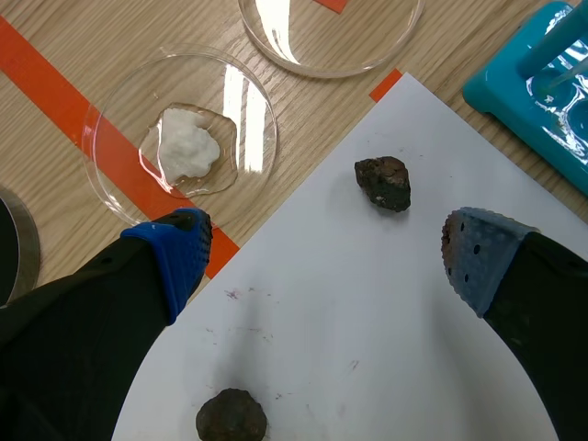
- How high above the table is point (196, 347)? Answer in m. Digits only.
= 0.000
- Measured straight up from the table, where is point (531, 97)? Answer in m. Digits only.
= 0.019
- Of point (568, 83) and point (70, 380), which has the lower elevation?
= point (568, 83)
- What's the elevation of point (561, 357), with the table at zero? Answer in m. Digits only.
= 0.084
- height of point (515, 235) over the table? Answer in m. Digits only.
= 0.079
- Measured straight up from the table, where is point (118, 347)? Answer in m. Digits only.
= 0.088
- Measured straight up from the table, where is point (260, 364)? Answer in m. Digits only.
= 0.000
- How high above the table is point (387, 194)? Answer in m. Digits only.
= 0.016
